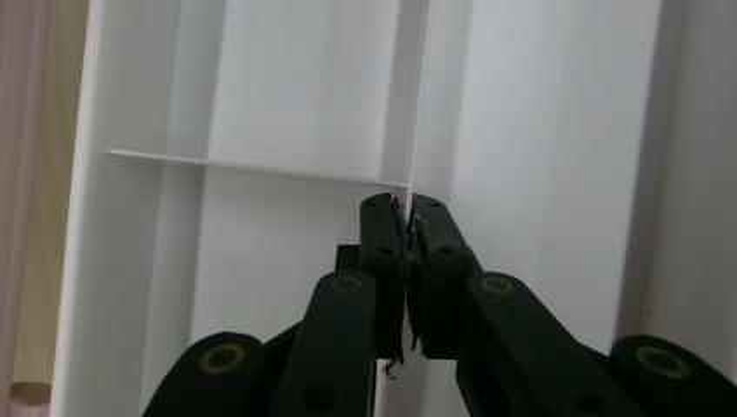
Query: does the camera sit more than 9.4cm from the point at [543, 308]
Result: no
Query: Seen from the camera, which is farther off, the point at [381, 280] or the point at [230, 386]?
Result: point at [381, 280]
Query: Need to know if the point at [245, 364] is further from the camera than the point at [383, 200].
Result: no
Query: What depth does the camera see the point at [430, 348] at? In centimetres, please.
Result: 8.1
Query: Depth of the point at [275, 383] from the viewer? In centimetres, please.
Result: 6.3
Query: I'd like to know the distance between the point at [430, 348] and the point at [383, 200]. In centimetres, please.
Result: 4.2
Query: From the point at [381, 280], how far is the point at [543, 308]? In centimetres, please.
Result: 3.1
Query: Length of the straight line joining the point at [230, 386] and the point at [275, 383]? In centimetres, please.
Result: 1.2
